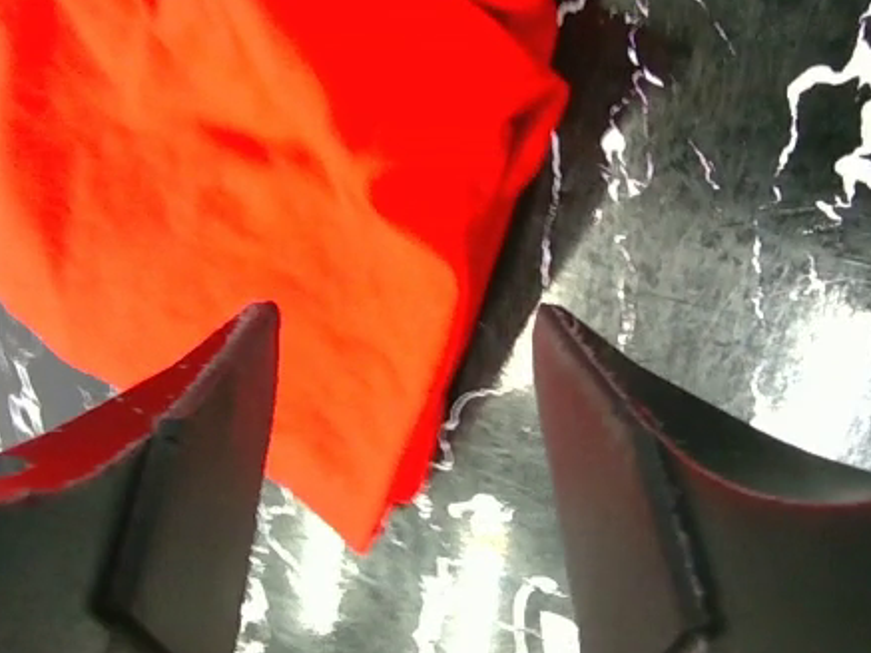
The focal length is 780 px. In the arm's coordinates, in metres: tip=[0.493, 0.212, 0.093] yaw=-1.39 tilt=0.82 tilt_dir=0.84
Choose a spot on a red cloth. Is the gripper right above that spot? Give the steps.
Red cloth: pixel (234, 58)
Where the gripper would land: (568, 225)
Gap right in the image: about -0.077 m
Gap up in the image: about 0.046 m
Image right, in the arm's axes = (cos(yaw), sin(yaw)) = (cos(-1.39), sin(-1.39)) = (0.180, -0.984)
Image up, in the arm's axes = (-sin(yaw), cos(yaw)) = (0.984, 0.180)
Move = gap right * image right + gap up * image up = -0.077 * (0.180, -0.984) + 0.046 * (0.984, 0.180) = (0.031, 0.084) m
Goal = tip + move = (0.493, 0.212) + (0.031, 0.084) = (0.524, 0.296) m
Length of the move = sqrt(0.031^2 + 0.084^2) = 0.090 m
Lined up (within 0.02 m)? 0.090 >= 0.02, so no
